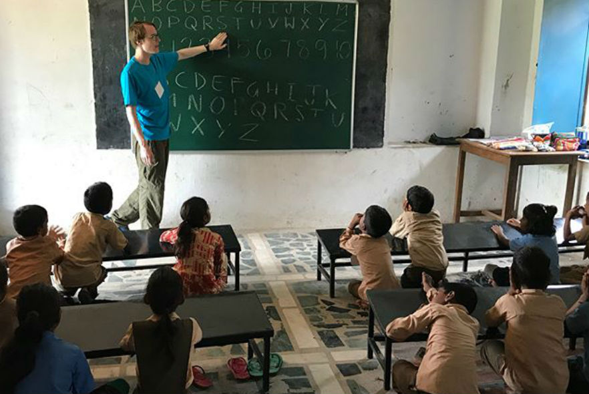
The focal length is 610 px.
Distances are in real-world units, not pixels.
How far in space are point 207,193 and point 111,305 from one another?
2632 mm

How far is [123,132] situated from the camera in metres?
5.01

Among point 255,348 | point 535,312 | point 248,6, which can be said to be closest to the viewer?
point 535,312

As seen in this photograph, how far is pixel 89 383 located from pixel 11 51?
355cm

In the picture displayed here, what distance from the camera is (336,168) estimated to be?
216 inches

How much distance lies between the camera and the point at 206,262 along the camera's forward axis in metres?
3.18

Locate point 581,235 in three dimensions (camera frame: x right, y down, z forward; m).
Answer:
(1.83, 0.25, 3.90)

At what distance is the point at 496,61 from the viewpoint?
5.48 meters

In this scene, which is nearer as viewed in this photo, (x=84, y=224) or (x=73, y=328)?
(x=73, y=328)

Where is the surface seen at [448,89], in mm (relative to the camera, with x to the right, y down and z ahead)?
(1442, -1004, 5715)

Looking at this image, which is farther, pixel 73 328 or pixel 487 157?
pixel 487 157

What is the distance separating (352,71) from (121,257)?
2718 mm

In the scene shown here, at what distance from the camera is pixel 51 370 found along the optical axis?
2018 mm

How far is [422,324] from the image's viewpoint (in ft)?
7.95

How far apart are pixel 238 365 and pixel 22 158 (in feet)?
10.1

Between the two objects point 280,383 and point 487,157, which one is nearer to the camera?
point 280,383

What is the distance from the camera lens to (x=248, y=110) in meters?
5.19

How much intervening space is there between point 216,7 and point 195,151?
3.92ft

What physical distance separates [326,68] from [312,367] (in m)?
2.95

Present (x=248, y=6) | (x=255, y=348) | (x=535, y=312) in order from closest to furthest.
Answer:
1. (x=535, y=312)
2. (x=255, y=348)
3. (x=248, y=6)

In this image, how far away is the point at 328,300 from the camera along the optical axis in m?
3.89

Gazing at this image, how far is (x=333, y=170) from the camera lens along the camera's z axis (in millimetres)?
5480

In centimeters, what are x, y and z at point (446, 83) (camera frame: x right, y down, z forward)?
(142, -106, 570)
